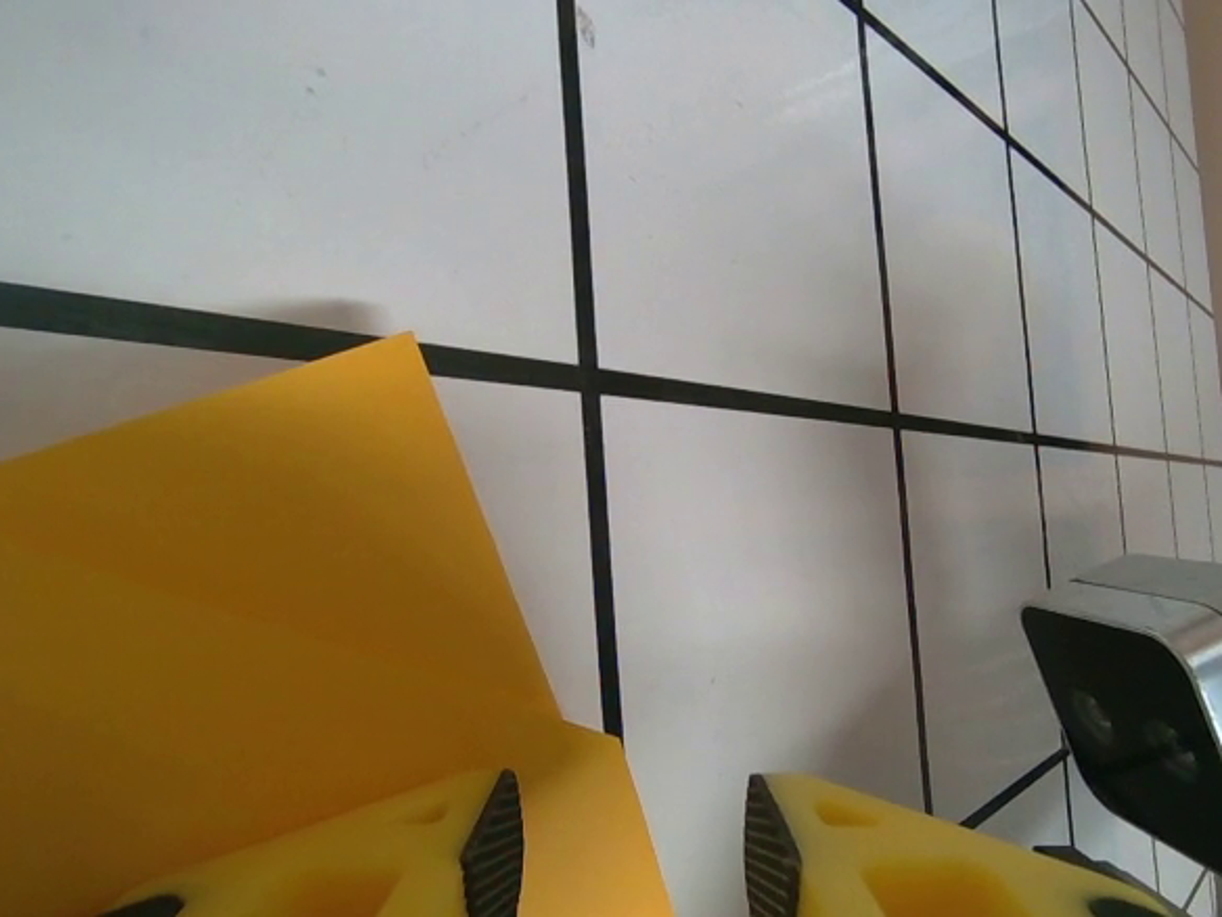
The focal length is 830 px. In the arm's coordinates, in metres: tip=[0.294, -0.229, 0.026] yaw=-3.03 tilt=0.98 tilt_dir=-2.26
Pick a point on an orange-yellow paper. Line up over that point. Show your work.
Orange-yellow paper: at (239, 627)
Spot straight below the gripper: (547, 792)
Offset right in the image ≈ -0.039 m
Offset up in the image ≈ 0.020 m
Image right, in the arm's axes = (cos(yaw), sin(yaw)) = (cos(-3.03), sin(-3.03)) = (-0.994, -0.111)
Image up, in the arm's axes = (-sin(yaw), cos(yaw)) = (0.111, -0.994)
Move = offset right × image right + offset up × image up = -0.039 × (-0.994, -0.111) + 0.020 × (0.111, -0.994) = (0.041, -0.016) m
Goal = tip + move = (0.294, -0.229) + (0.041, -0.016) = (0.335, -0.245) m
Distance to move = √(0.041² + (-0.016)²) = 0.044 m
Lined up before moving (within 0.02 m)? 0.044 ≥ 0.02, so no
